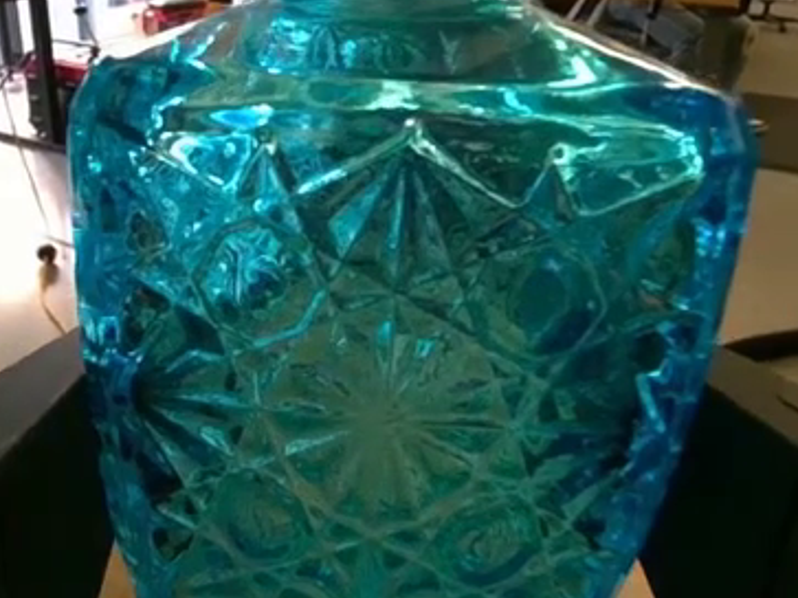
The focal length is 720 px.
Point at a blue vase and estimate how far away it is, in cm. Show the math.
Pixel: (416, 194)
Opposite edges: (78, 206), (746, 206)
Span in pixels = 746 - 78 = 668 px
Real span ~ 6.6 cm
Depth = focal length * real span / span in pixels = 720 * 6.6 / 668 = 7.1 cm
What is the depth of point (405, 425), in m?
0.071
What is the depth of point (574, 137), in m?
0.065
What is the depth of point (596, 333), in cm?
6.8
